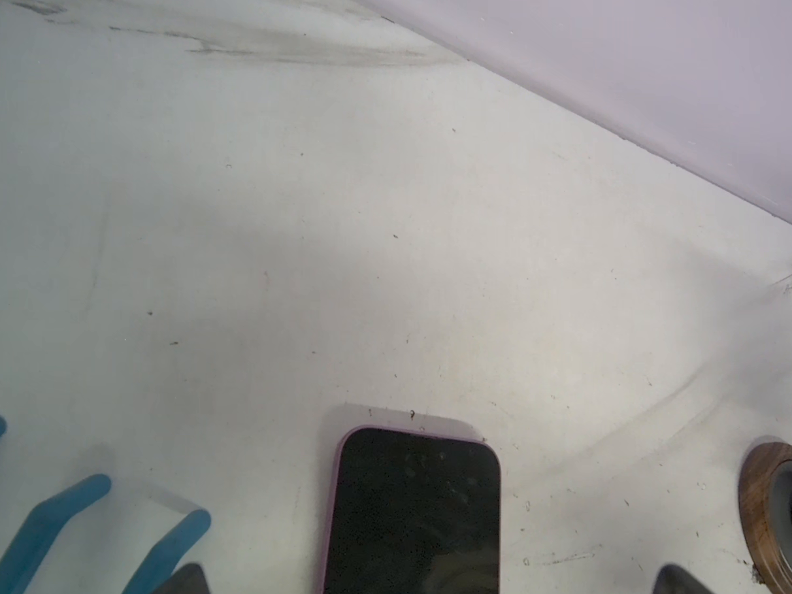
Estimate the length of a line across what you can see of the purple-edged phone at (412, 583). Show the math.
Real size ≈ 6.9 cm
Edge pixels: (323, 582), (498, 585)
Apparent size = √((498 − 323)² + (585 − 582)²) = 175 px
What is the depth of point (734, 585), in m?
0.239
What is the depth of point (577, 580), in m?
0.202
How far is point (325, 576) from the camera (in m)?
0.154
